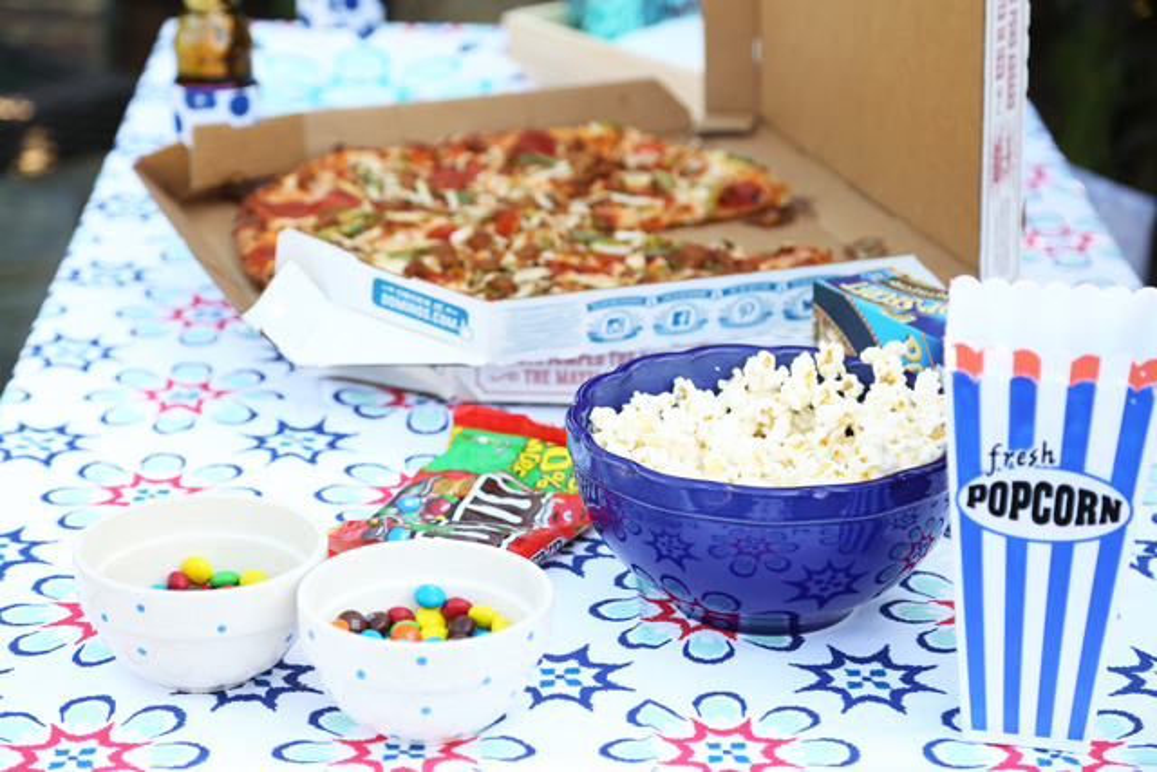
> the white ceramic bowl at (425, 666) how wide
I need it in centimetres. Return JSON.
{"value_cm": 9.9}
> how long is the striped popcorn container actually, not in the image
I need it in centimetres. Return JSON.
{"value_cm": 18.2}
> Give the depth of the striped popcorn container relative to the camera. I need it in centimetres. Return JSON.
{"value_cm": 83.4}
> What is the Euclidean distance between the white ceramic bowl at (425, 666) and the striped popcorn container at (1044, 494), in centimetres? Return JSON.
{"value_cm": 25.3}
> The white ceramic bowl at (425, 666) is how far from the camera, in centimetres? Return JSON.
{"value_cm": 83.6}
